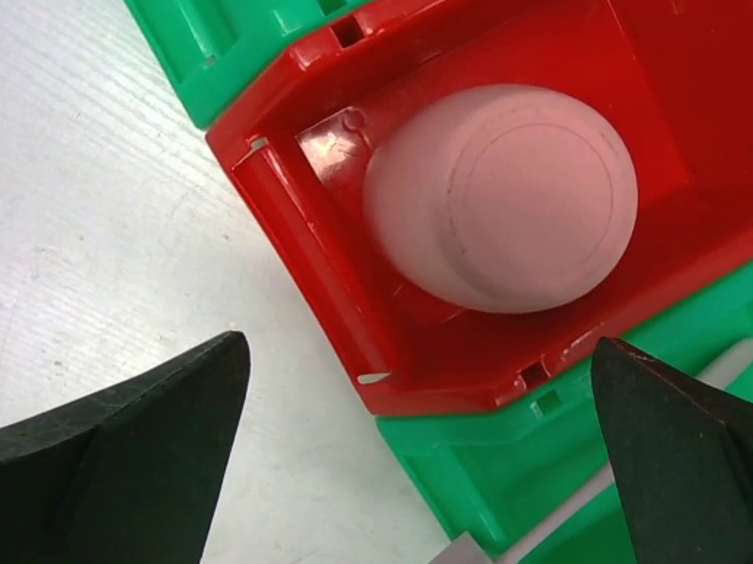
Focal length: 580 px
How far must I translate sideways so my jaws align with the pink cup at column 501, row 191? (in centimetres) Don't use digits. Right by two centimetres
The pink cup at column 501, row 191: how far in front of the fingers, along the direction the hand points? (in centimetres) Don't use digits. Two centimetres
